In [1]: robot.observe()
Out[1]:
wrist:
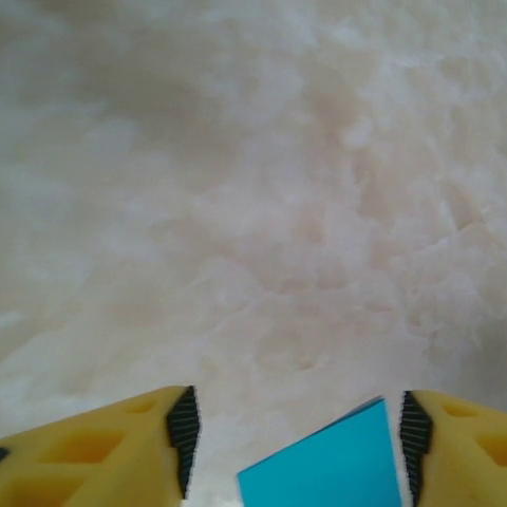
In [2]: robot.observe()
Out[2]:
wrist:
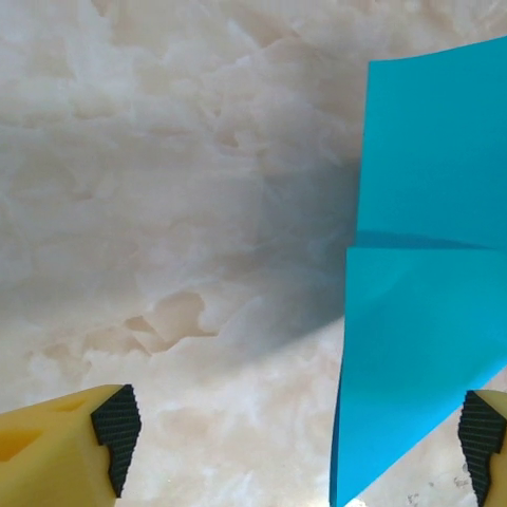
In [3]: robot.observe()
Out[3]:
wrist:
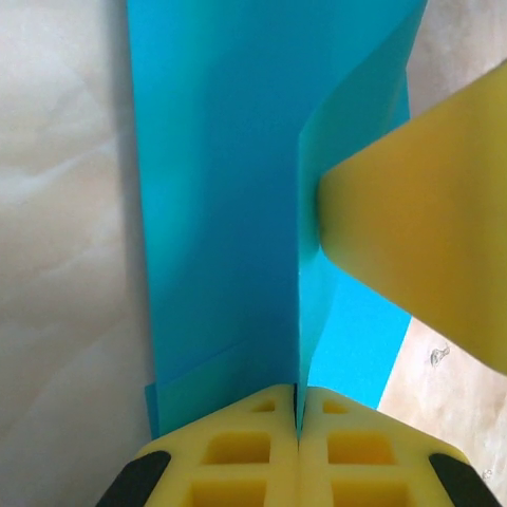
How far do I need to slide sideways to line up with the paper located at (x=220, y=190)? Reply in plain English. Just about 1.7 cm to the left.
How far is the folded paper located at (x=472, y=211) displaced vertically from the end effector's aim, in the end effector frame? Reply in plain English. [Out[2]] Nudge it 1.7 cm up.
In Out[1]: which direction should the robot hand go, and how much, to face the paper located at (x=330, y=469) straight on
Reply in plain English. Roughly 1.7 cm to the right and 13.6 cm down.
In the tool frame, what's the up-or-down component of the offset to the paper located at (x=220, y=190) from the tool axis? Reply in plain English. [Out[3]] Should be 4.7 cm up.
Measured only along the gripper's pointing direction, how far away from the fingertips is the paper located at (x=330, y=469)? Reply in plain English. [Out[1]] That'd be 8.7 cm.
